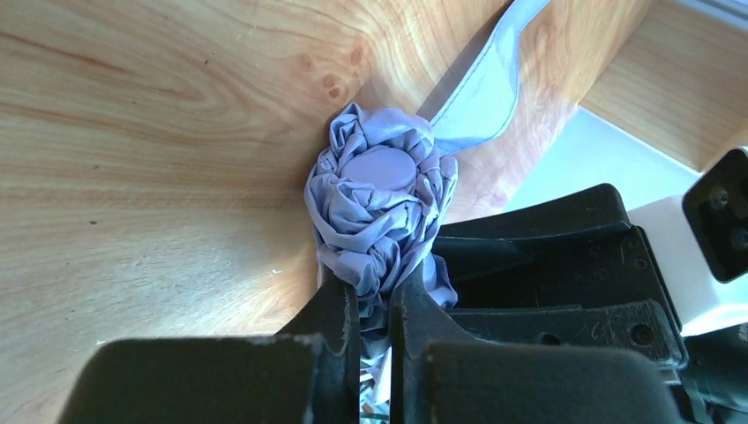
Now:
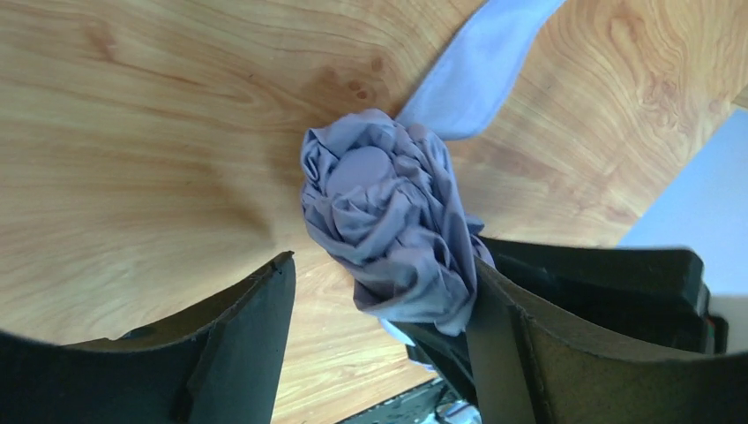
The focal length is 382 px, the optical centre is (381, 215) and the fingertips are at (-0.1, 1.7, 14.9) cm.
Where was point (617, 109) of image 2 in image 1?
[521, 110]
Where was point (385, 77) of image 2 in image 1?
[360, 72]
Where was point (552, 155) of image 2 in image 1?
[472, 153]
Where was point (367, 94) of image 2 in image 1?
[339, 92]
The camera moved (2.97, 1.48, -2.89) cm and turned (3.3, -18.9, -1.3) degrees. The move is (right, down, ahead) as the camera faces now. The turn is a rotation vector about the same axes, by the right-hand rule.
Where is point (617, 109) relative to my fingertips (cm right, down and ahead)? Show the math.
Match in image 1: (521, 110)
Lens distortion: small
Corrected for the turn = (521, 110) rotated by (-3.3, 18.9, 1.3) degrees = (689, 120)
Parallax in x = 689 - 617 = 72 px
Pixels from centre = 689 - 381 = 308 px
Depth = (focal length * move right - pixels from centre * move ahead) / parallax = (382 * 2.97 - 308 * (-2.89)) / 72 = (1134.54 - (-890.12)) / 72 = 2024.66 / 72 = 28.1 cm
Right of the camera ~ 17.6 cm
Down from the camera ~ -7.9 cm
Offset = (right, down, depth) - fingertips = (17.6, -7.9, 28.1) - (-0.1, 1.7, 14.9) = (17.7, -9.6, 13.2) cm
If I closed now, would that point be between the fingertips? no
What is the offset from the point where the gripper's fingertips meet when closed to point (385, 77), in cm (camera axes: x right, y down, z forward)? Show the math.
Match in image 1: (360, 72)
Lens distortion: small
Corrected for the turn = (360, 72) rotated by (-3.3, 18.9, 1.3) degrees = (491, 93)
Parallax in x = 491 - 385 = 106 px
Pixels from centre = 491 - 381 = 110 px
Depth = (focal length * move right - pixels from centre * move ahead) / parallax = (382 * 2.97 - 110 * (-2.89)) / 106 = (1134.54 - (-317.9)) / 106 = 1452.44 / 106 = 13.7 cm
Right of the camera = (x - centre x) * depth / focal length = (385 - 381) * 13.7 / 382 = 0.1 cm
Down from the camera = (y - centre y) * depth / focal length = (77 - 215) * 13.7 / 382 = -4.9 cm
Offset = (right, down, depth) - fingertips = (0.1, -4.9, 13.7) - (-0.1, 1.7, 14.9) = (0.2, -6.6, -1.2) cm
If I closed now, would that point be between the fingertips? no
